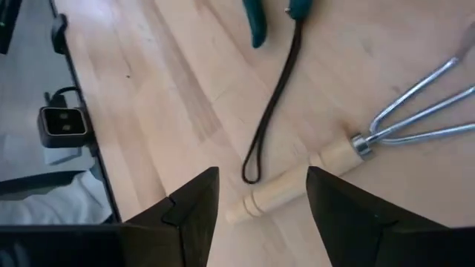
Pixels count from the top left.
Input: How far left/right must the TCP travel to sit in line with the wooden handle seen at x=337, y=159? [inches]
Output: 1.7 right
Input: How far from the camera would you say the wooden handle seen at x=337, y=159 is? [inches] Leave out the unit.
Output: 5.3
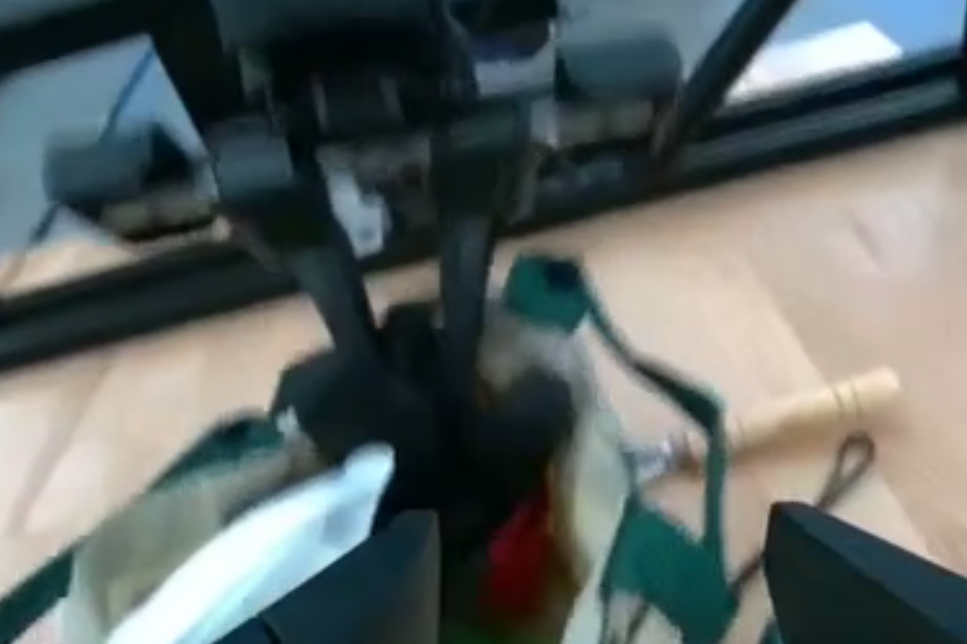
Input: How far left/right must the TCP travel to sit in line with the wooden handle seen at x=841, y=404? [inches]
Output: 5.0 right
Input: How far from the camera would you say the wooden handle seen at x=841, y=404 is? [inches] Leave out the unit.
Output: 14.0
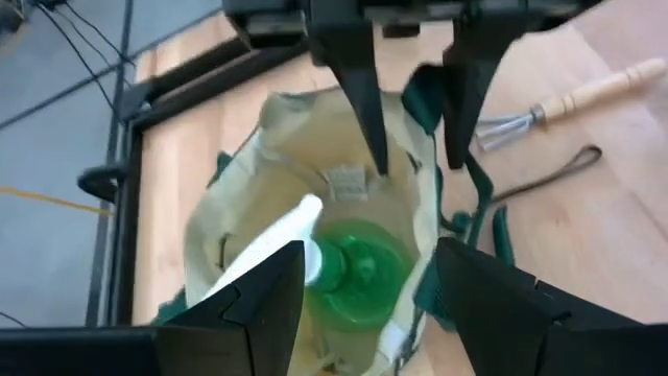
Input: How far left/right must the TCP travel to sit in line with the wooden handle seen at x=641, y=73? [inches]
Output: 9.4 right
Input: How far from the camera would you say the wooden handle seen at x=641, y=73 is? [inches] Leave out the unit.
Output: 10.8
